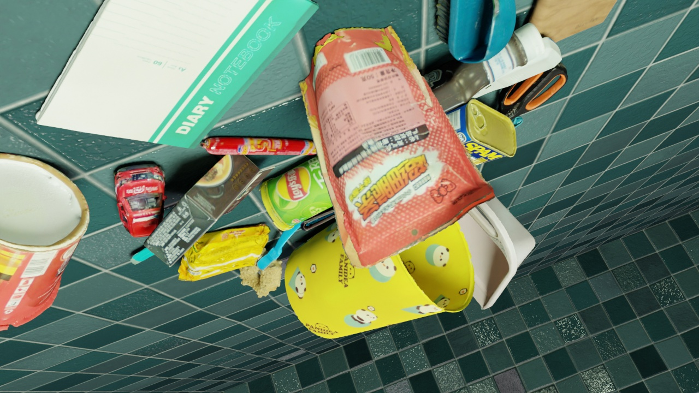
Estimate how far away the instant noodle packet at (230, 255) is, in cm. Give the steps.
Edge pixels: (180, 262), (268, 238)
Actual size ~ 14.1 cm
Apparent size = sqrt((268 - 180)**2 + (262 - 238)**2) = 91 px
Focal length ~ 500 px
Distance = focal length * actual size / apparent size = 500 * 14.1 / 91 = 77.5 cm
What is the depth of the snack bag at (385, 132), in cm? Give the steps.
Edge pixels: (320, 39), (439, 231)
Actual size ~ 19.9 cm
Apparent size = sqrt((439 - 320)**2 + (231 - 39)**2) = 226 px
Distance = focal length * actual size / apparent size = 500 * 19.9 / 226 = 44.0 cm
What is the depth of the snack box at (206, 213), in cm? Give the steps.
Edge pixels: (134, 264), (245, 156)
Actual size ~ 17.7 cm
Apparent size = sqrt((245 - 134)**2 + (264 - 156)**2) = 155 px
Distance = focal length * actual size / apparent size = 500 * 17.7 / 155 = 57.1 cm
